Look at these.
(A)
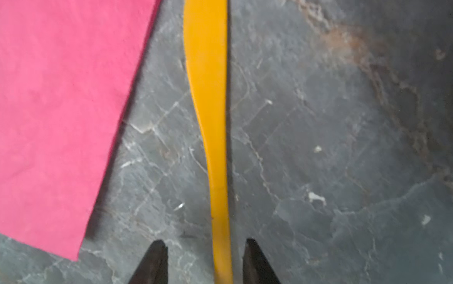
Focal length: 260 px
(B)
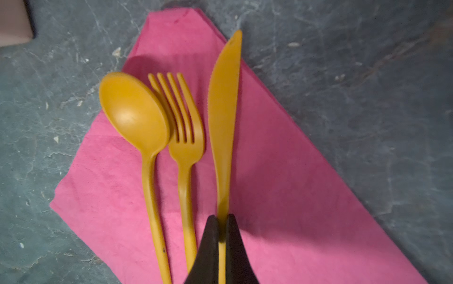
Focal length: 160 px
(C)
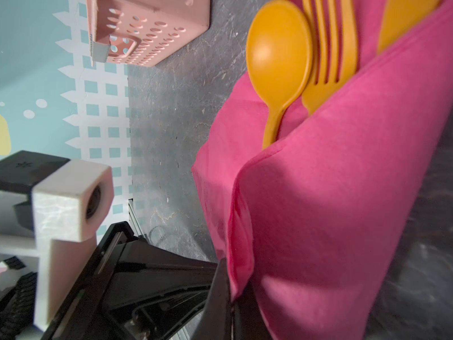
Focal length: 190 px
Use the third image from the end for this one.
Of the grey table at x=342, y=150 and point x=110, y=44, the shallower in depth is point x=110, y=44.
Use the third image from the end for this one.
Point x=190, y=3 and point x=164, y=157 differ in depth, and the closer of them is point x=190, y=3.
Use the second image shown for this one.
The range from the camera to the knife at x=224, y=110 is 3.1 in.
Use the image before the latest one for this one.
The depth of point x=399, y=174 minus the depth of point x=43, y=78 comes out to -1.5 in.
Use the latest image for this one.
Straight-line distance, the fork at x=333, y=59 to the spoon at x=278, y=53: 1.0 in.
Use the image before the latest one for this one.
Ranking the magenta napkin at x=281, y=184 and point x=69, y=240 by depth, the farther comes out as point x=69, y=240.
